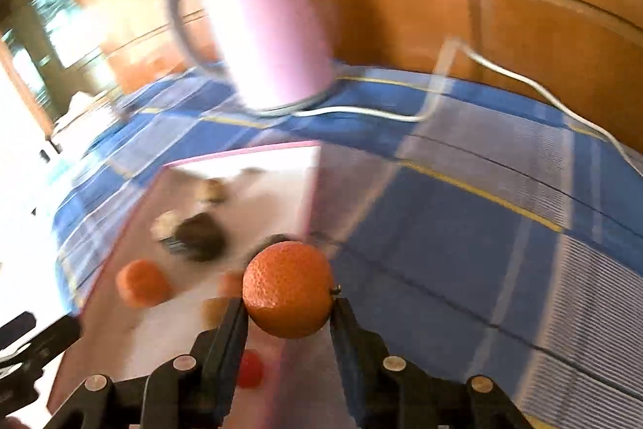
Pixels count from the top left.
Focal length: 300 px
Input: Which side should I shove the blue checked cloth near column 489, row 236 from, left or right, so it slides out of the frame across the closer side edge?
Output: Left
Input: Suppose the picture is drawn on a screen starting at its bottom row. Which shows up first, the red tomato near column 250, row 375 or the small orange near column 288, row 282?
Output: The red tomato
